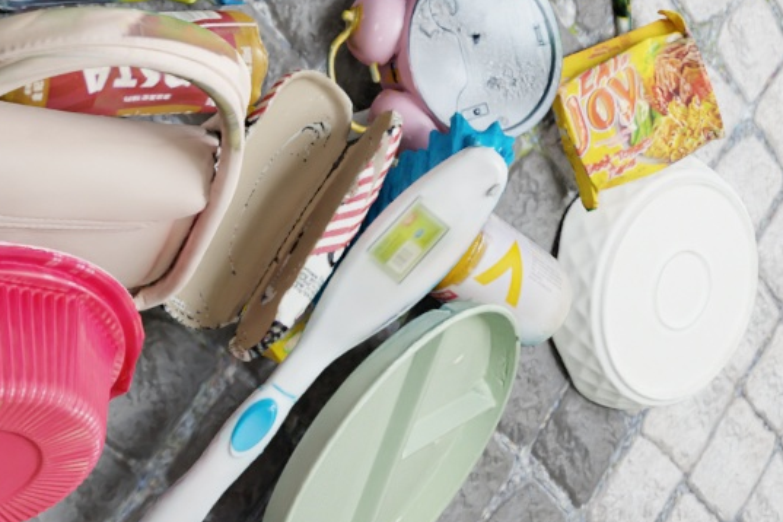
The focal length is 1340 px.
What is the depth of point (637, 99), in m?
0.936
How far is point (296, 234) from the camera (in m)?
0.711
